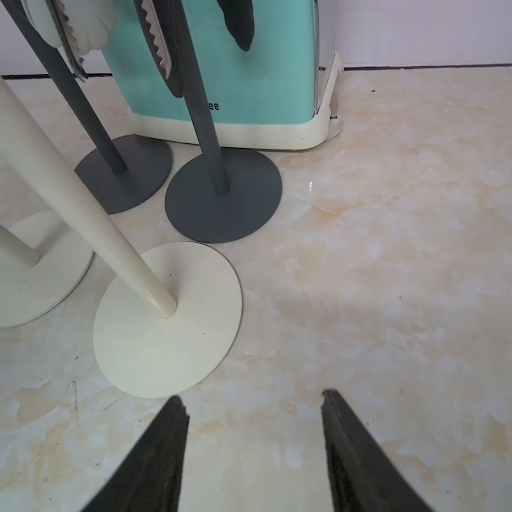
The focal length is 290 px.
Would the hand remain short of the mint-green toaster at (268,86) following a 0.6 m forward move along its axis?
Answer:
no
What's the left-right and up-down distance between where the gripper is pointing and the mint-green toaster at (268,86) in metres?
Answer:
right 0.012 and up 0.093
